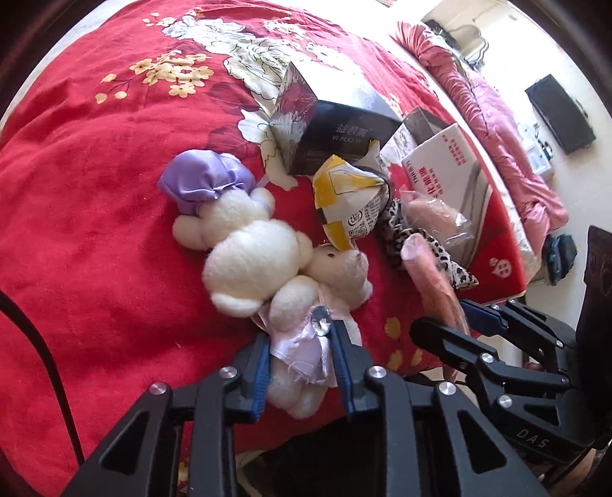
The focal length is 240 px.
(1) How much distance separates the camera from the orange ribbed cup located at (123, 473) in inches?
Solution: not visible
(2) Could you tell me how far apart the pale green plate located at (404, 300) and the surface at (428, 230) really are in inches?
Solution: no pale green plate in view
